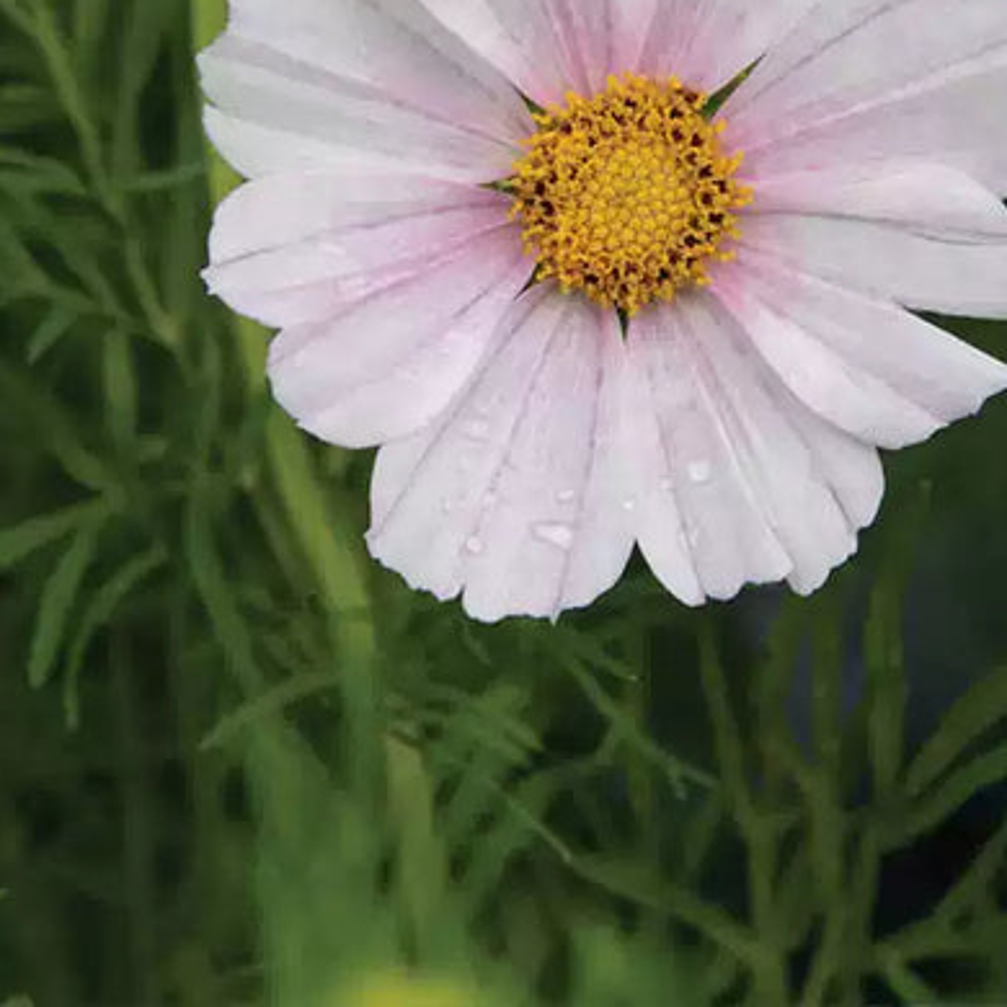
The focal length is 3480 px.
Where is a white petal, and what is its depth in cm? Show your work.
Pixel: (349, 71)
Edge pixels: (231, 19), (520, 140)
Span in pixels = sqrt((520 - 231)**2 + (140 - 19)**2) = 313 px
Actual span ~ 2.6 cm
Distance = focal length * actual span / span in pixels = 3480 * 2.6 / 313 = 28.9 cm
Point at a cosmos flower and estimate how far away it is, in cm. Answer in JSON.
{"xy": [620, 192], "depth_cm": 30.0}
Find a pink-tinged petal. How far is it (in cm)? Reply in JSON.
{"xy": [902, 76], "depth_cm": 29.3}
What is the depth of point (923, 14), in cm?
29.1
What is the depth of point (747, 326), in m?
0.299
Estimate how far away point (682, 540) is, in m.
0.296
